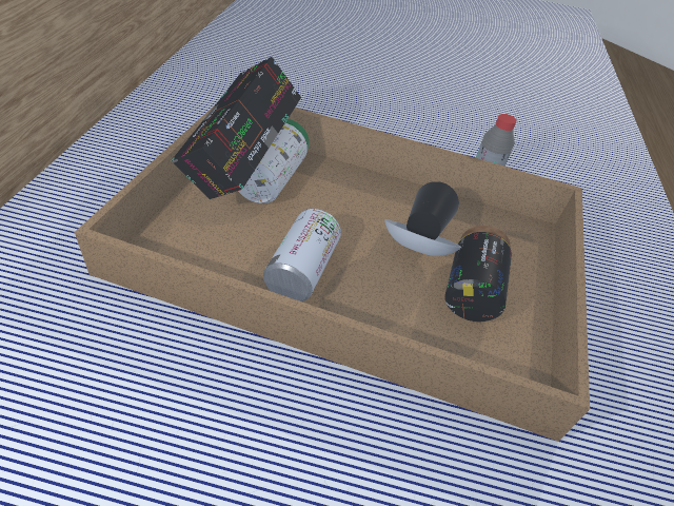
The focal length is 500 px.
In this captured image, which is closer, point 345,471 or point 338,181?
point 345,471

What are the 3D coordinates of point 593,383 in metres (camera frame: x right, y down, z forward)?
(0.316, 0.160, 0.617)

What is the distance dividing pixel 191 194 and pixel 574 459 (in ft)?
2.036

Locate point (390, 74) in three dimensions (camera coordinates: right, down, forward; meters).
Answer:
(0.122, -0.410, 1.152)

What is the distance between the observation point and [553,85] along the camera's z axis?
3.968 ft

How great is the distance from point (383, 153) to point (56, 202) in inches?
19.99

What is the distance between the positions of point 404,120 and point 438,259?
392mm

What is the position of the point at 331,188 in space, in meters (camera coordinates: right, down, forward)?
(-0.010, -0.107, 0.826)

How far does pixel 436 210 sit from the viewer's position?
2.213 ft

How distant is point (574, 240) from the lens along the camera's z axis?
27.38 inches

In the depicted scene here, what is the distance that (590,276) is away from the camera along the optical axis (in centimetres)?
75.1

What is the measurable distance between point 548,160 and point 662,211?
21.6 cm

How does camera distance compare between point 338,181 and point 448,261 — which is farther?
point 338,181

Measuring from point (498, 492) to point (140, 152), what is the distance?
721 millimetres

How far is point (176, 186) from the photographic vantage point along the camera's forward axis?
769 mm

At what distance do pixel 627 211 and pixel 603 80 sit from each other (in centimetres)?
55.5

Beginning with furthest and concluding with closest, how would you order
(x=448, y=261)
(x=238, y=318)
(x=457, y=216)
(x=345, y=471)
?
(x=457, y=216) > (x=448, y=261) > (x=238, y=318) > (x=345, y=471)

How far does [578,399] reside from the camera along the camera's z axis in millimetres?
511

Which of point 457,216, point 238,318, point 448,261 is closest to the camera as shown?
point 238,318

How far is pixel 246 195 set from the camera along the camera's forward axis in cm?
76.6

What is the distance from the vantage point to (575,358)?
55.4 centimetres

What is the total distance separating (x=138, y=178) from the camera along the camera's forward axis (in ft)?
2.217
